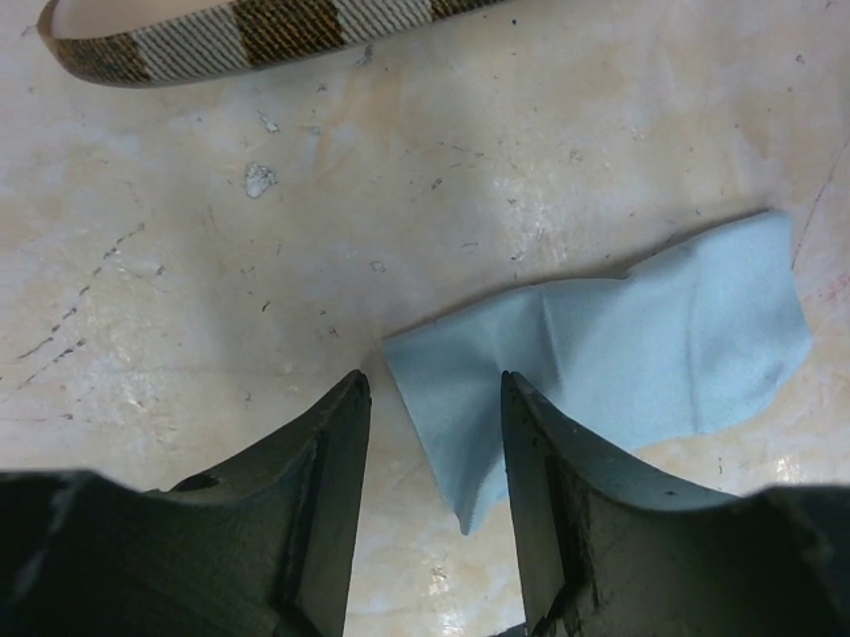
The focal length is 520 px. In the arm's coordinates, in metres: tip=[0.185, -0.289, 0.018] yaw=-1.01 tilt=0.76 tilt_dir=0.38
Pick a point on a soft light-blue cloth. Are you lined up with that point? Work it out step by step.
Soft light-blue cloth: pixel (680, 348)
Spot straight below the gripper: (433, 382)
Error right in the picture: about 0.079 m
Error up in the picture: about 0.009 m
Picture right, in the arm's axes = (cos(yaw), sin(yaw)) = (cos(-1.01), sin(-1.01)) = (0.532, -0.847)
Picture up, in the arm's axes = (-sin(yaw), cos(yaw)) = (0.847, 0.532)
Move = error right * picture right + error up * picture up = 0.079 * (0.532, -0.847) + 0.009 * (0.847, 0.532) = (0.050, -0.062) m
Target = tip + move = (0.185, -0.289) + (0.050, -0.062) = (0.235, -0.351) m
Distance to move = sqrt(0.050^2 + (-0.062)^2) = 0.080 m
Lined up (within 0.02 m)? 0.080 >= 0.02, so no
